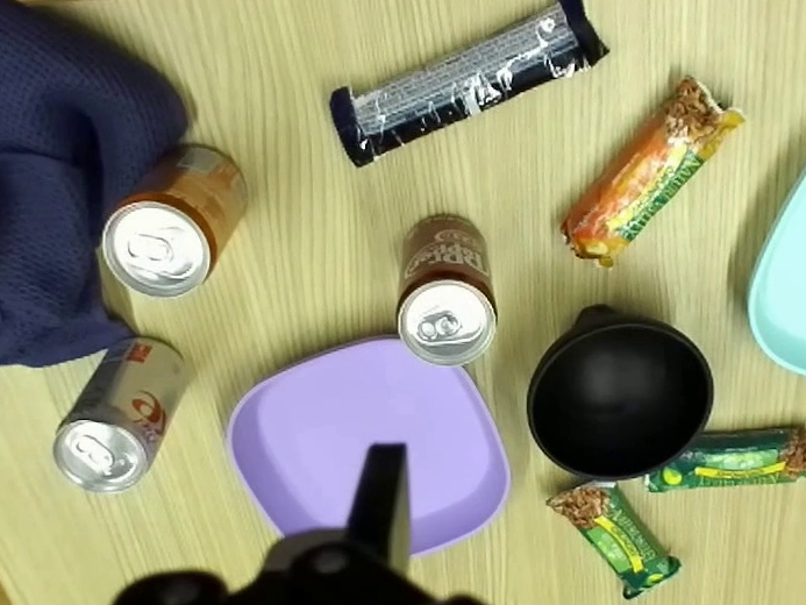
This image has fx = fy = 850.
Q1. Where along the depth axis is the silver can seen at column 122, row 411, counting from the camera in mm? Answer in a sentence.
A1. That's 503 mm.

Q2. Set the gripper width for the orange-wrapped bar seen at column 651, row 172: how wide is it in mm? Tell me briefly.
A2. Looks like 41 mm.

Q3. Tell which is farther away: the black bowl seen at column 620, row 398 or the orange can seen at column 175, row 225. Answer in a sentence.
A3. The black bowl, it's more distant.

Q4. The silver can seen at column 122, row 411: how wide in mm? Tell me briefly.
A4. Looks like 54 mm.

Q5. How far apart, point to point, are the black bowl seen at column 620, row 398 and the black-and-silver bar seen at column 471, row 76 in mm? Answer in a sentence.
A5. That's roughly 245 mm.

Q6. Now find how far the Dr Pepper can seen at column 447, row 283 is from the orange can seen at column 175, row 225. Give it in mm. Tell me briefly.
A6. Looks like 142 mm.

